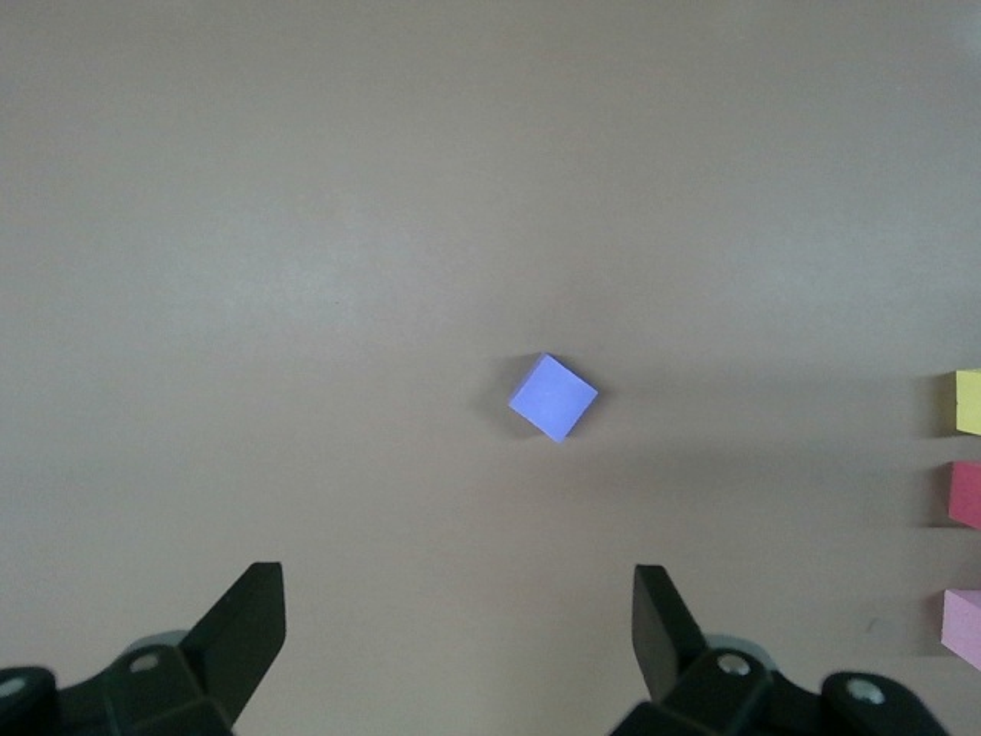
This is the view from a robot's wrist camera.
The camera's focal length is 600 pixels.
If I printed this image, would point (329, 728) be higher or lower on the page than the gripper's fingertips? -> Lower.
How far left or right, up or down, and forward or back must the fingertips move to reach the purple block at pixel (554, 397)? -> Right 64 millimeters, then up 7 millimeters, then forward 388 millimeters.
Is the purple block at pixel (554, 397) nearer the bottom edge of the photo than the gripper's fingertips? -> No.
